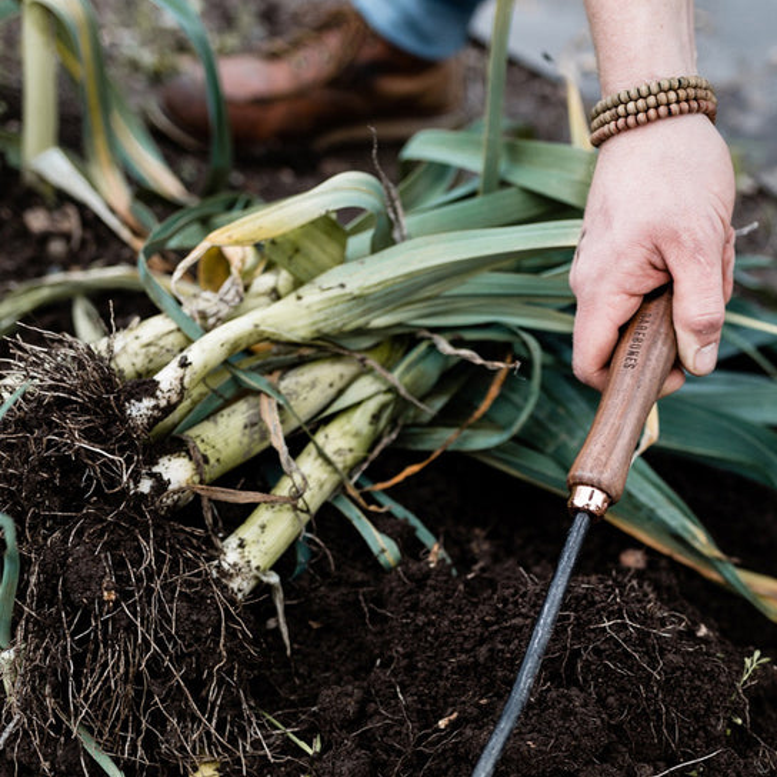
> From where this photo was taken, how far away is the rolled jean cuff near <410, 12>, in mm? Tell me briefly.
Maybe 1273mm.
> Guess how far the metal shaft near <522, 684> is from the lens. Give it in mm. Tell me briefly.
About 763mm from the camera.
> Give me the depth of the leather boot near <316, 92>. Give it in mm. Tell me briefly.
1316mm from the camera.
> Say the depth of the beaded bracelet near <650, 104>. Give it in mm. Answer in a sentence.
I'd estimate 808mm.
> Looking at this photo, what's the depth of the garden hoe near <583, 503>, in mm? Tell me briefly.
Somewhere near 774mm.
> i need the depth for the point at <690, 687>
Give it in mm. Answer in a sentence.
The depth is 857mm.
